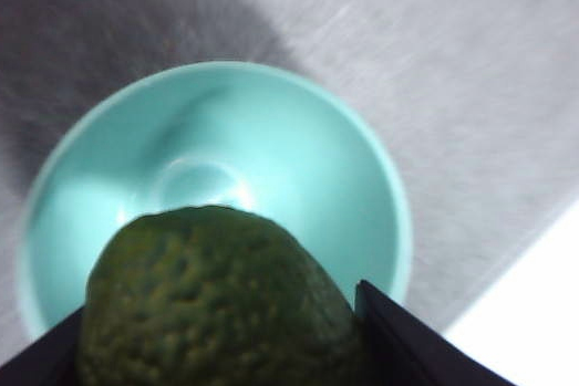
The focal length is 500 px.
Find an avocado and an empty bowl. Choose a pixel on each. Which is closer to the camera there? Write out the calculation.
Avocado: pixel (217, 336), depth ≈ 7.4 cm
Empty bowl: pixel (221, 177), depth ≈ 20.9 cm
Compare the depths: 7.4 < 20.9
Answer: avocado
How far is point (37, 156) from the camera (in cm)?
20.0
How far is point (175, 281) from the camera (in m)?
0.079
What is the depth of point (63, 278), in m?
0.172
